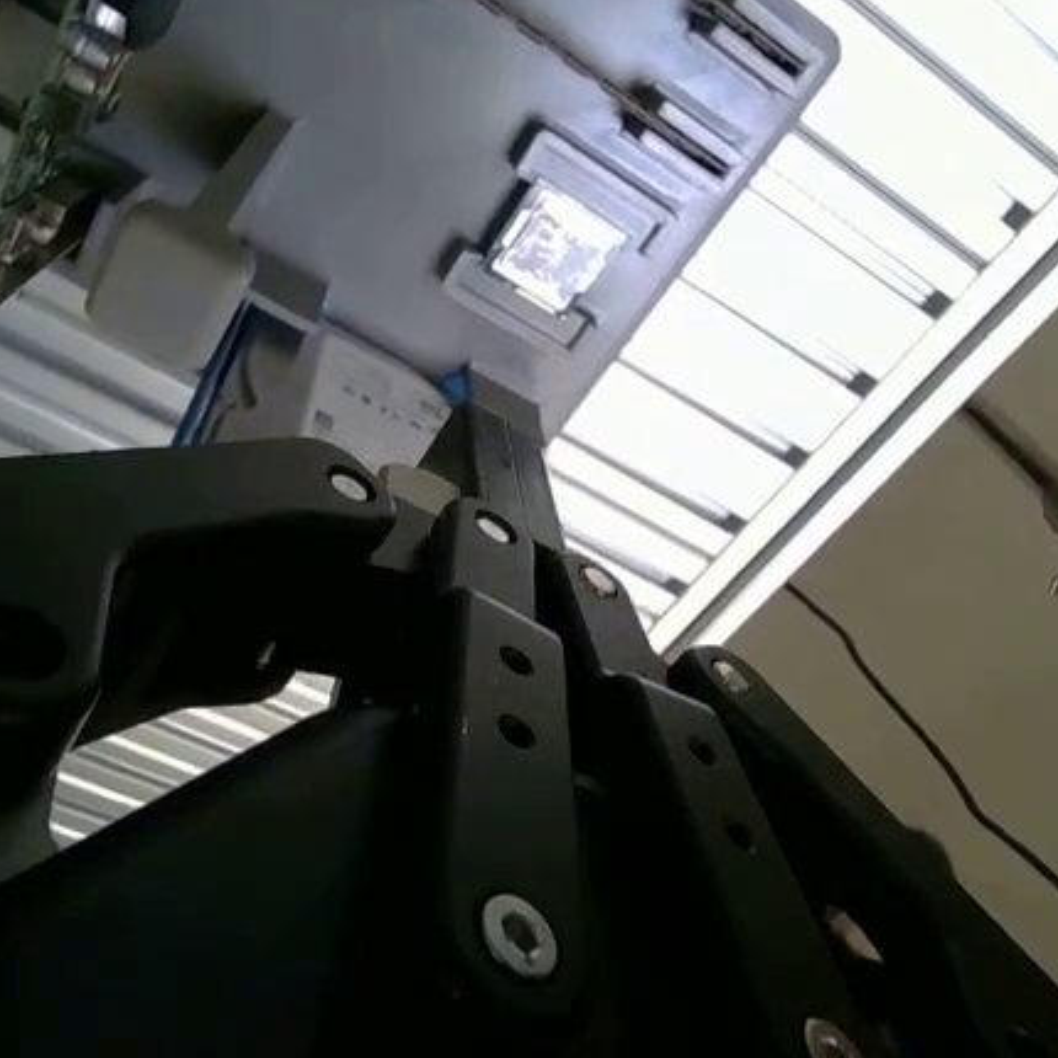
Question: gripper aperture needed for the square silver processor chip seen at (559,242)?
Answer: 0.035m

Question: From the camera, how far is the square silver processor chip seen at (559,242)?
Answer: 0.332m

